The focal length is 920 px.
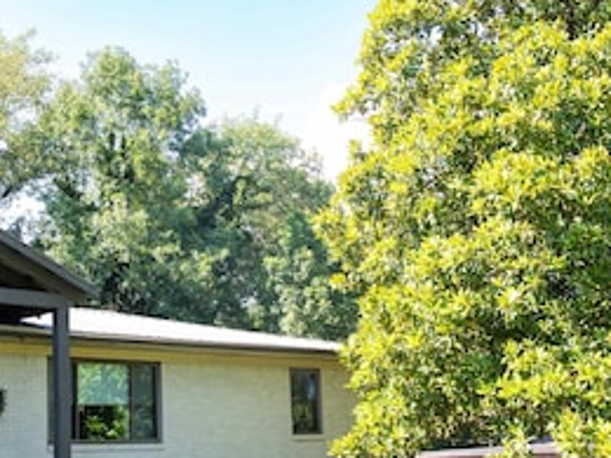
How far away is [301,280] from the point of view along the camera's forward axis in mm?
34241

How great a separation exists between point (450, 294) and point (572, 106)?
2885mm

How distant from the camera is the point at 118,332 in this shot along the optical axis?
16001mm

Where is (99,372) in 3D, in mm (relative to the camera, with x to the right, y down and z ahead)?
(-3662, 2549, 16020)

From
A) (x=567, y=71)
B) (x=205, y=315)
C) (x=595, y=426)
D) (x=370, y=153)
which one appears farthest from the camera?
(x=205, y=315)

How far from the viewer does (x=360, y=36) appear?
15.6 meters

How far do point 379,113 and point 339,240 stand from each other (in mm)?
2168

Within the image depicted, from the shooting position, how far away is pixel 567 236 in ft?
37.3

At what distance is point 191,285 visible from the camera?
35255 millimetres

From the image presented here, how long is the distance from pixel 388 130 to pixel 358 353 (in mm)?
3717

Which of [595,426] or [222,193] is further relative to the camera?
[222,193]

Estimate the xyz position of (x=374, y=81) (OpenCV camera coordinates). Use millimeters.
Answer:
(1108, -2424, 15142)

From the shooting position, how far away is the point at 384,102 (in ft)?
49.8

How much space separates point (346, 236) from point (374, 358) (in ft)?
8.71

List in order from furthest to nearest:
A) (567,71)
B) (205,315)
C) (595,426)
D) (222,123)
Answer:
(222,123) > (205,315) > (567,71) > (595,426)

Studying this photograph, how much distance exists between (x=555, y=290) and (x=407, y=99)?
14.2 feet

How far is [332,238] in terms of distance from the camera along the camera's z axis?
15.1 meters

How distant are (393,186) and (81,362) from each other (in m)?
6.38

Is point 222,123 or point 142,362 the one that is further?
point 222,123

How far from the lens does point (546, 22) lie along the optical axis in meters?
14.1

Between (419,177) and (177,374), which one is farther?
(177,374)

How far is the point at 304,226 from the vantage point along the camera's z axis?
116 feet

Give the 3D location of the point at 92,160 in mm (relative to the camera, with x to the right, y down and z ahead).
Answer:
(-9052, -2897, 38191)
